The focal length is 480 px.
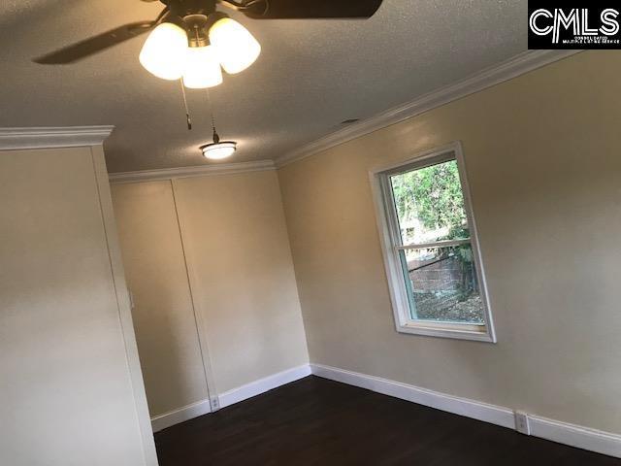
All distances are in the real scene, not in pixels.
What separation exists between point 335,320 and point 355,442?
4.58ft

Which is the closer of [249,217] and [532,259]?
[532,259]

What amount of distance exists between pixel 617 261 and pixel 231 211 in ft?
11.0

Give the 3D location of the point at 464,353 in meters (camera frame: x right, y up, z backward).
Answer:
(1.13, -0.89, -3.50)

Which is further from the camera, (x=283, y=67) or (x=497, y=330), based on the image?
(x=497, y=330)

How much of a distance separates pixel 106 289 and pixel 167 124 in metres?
1.11

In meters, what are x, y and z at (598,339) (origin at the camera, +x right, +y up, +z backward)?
(1.64, -0.60, -2.72)

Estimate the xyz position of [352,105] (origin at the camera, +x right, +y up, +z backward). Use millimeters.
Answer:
(294, 888, -3326)

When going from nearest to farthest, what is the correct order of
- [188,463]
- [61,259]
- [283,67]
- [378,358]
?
[283,67]
[61,259]
[188,463]
[378,358]

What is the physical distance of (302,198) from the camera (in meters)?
4.84

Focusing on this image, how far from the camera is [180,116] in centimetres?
296

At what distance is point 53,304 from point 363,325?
257cm

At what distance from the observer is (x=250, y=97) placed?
2793 mm

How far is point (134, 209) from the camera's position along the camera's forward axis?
4336mm

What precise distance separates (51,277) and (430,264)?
8.73 ft

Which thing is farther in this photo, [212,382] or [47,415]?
[212,382]

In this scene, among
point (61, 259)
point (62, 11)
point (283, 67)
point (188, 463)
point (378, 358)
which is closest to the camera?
point (62, 11)

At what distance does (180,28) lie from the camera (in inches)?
51.3

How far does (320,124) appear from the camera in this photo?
376 centimetres

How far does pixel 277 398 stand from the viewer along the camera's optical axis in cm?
463

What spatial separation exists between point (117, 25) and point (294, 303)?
3751 mm

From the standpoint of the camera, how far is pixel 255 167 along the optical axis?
4980 millimetres

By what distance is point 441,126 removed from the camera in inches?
133
